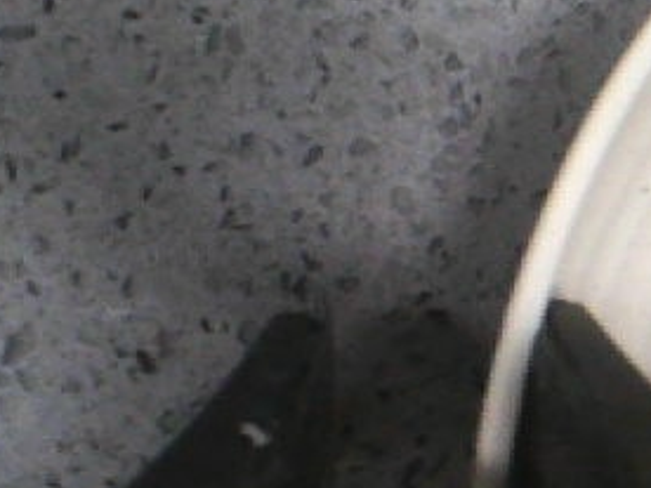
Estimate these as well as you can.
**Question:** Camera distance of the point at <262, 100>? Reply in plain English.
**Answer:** About 13.1cm.

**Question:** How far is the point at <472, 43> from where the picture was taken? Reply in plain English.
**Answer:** Depth: 13.8cm.

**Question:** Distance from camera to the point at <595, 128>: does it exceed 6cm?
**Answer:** Yep.

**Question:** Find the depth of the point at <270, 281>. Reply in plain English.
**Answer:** Approximately 13.1cm.

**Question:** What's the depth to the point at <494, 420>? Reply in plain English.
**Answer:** 11.3cm from the camera.

